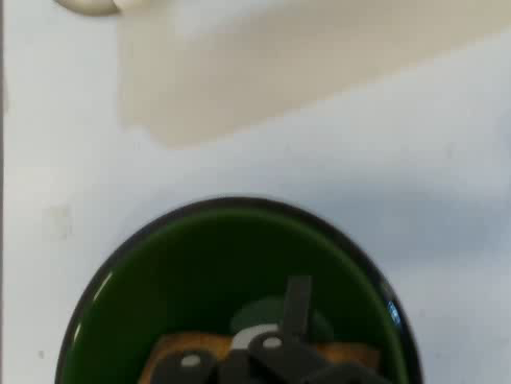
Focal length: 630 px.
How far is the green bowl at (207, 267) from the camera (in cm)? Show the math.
Actual size ≈ 14.1 cm
Opposite edges: (67, 326), (391, 289)
Size in the image = √((391 - 67)² + (326 - 289)²) = 326 px
Depth = focal length × actual size / size in the image = 630 × 14.1 / 326 = 27.2 cm
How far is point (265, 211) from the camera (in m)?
0.258
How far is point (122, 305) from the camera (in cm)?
28.0
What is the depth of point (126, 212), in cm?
34.3
